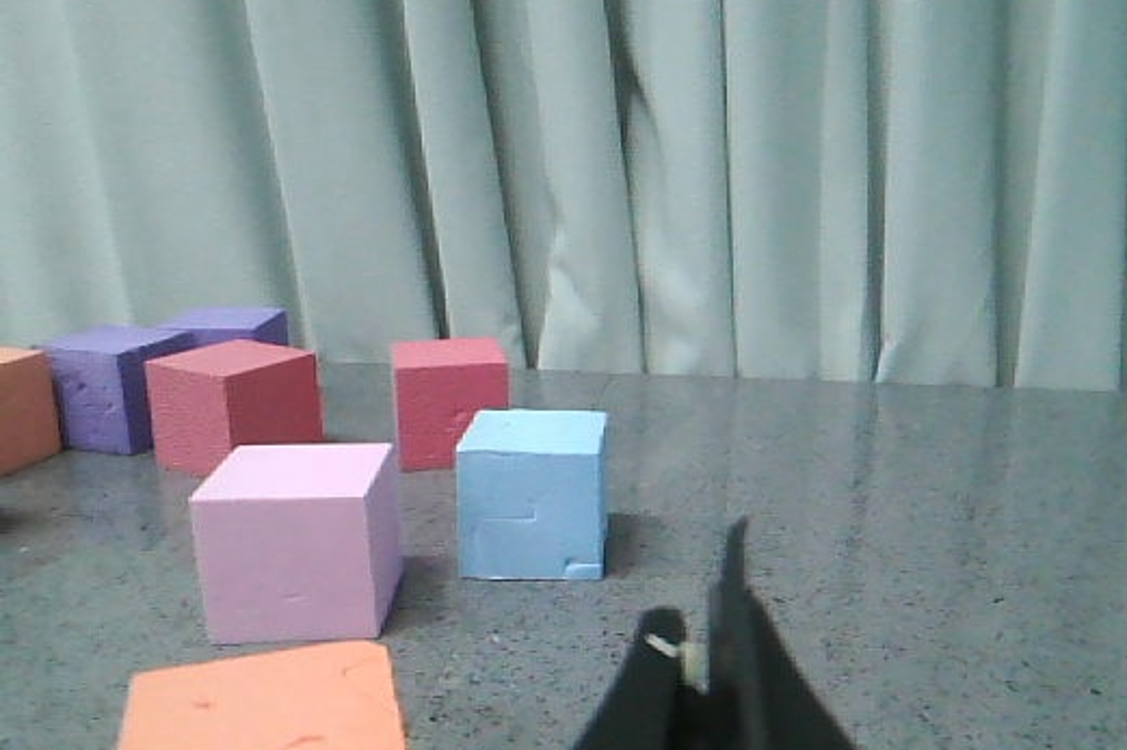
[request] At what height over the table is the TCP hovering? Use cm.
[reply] around 14.5cm
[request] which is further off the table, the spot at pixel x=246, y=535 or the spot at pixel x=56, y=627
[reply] the spot at pixel x=246, y=535
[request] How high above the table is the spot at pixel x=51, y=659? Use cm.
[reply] around 0.0cm
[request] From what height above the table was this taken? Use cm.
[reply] around 20.9cm
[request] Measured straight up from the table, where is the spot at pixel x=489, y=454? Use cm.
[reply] around 5.8cm
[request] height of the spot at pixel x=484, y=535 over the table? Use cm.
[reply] around 2.0cm
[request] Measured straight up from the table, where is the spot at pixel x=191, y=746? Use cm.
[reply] around 5.9cm
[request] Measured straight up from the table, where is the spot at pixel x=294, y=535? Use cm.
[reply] around 4.5cm
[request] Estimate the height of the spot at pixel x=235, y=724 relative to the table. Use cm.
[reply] around 5.9cm
